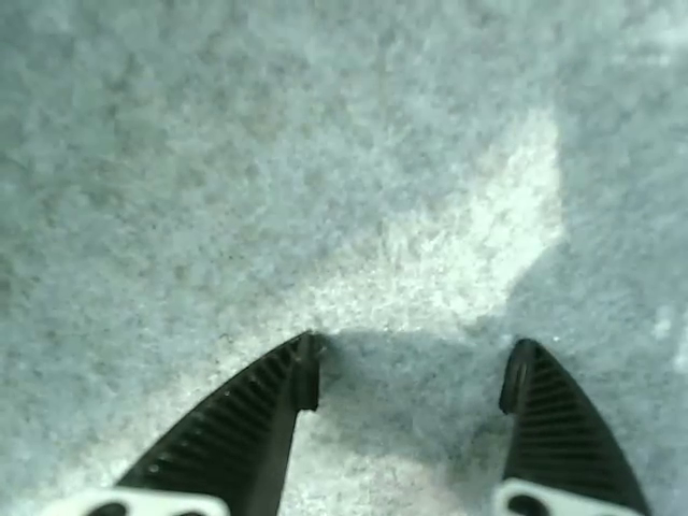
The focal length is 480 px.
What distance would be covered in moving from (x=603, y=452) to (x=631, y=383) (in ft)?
0.155

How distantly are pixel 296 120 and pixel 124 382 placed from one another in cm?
8.1

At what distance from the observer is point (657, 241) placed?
10.8cm

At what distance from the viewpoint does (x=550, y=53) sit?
0.094 meters

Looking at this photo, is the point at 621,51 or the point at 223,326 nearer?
the point at 621,51

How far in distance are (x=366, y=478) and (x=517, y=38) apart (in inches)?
4.59

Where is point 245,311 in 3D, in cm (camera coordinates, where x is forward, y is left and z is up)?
(11.7, 2.7, -1.3)

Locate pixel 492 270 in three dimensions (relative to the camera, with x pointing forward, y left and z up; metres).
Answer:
(0.111, -0.031, -0.003)

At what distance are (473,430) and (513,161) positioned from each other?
0.235ft

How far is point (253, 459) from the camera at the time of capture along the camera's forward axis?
8.5 cm

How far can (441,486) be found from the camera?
138mm

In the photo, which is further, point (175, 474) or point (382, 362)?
point (382, 362)

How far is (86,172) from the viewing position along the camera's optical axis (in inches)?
4.13

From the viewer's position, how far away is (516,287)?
11.3 centimetres

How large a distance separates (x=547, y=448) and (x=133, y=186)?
9.8 centimetres

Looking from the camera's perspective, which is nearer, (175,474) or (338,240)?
(175,474)

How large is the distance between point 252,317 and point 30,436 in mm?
75

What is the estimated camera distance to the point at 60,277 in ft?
0.376

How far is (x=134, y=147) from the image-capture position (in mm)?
103

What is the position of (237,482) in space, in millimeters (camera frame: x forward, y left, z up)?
(80, 20, -37)

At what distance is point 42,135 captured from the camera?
0.102 m
